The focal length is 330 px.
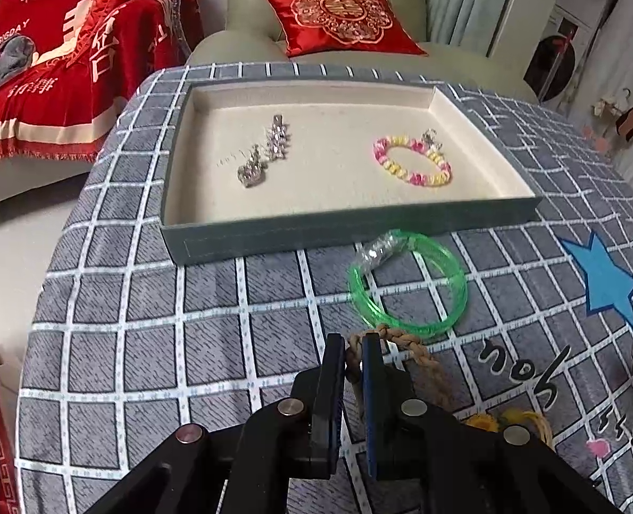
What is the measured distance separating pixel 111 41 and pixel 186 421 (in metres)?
0.859

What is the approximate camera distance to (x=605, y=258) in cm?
24.5

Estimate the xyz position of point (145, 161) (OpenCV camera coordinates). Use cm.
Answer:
(-15.7, -8.5, 26.0)

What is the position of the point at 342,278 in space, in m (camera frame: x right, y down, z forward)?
(0.016, 0.013, 0.203)

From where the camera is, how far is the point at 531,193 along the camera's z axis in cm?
24.2

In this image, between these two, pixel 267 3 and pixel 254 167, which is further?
pixel 267 3

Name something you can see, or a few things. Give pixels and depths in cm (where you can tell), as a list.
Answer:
- grey-green tray (351, 228): 20.4 cm
- pink-yellow bead bracelet (415, 159)
- brown braided bracelet (407, 347)
- green bangle (407, 289)
- red cushion (346, 18): 76.5 cm
- red-covered sofa (36, 89)

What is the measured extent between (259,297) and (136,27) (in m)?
0.801

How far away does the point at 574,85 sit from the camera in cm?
157.3

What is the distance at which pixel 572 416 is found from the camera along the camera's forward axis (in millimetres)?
147

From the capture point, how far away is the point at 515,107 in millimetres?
459

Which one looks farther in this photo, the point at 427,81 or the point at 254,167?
the point at 427,81

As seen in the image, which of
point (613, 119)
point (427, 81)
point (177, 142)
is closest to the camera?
point (177, 142)

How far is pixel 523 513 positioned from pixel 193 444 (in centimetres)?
7.4

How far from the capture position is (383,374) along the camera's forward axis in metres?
0.094

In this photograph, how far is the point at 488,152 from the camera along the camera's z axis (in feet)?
0.949

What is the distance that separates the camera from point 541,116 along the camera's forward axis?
1.528ft

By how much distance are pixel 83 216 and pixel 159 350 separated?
0.137 metres
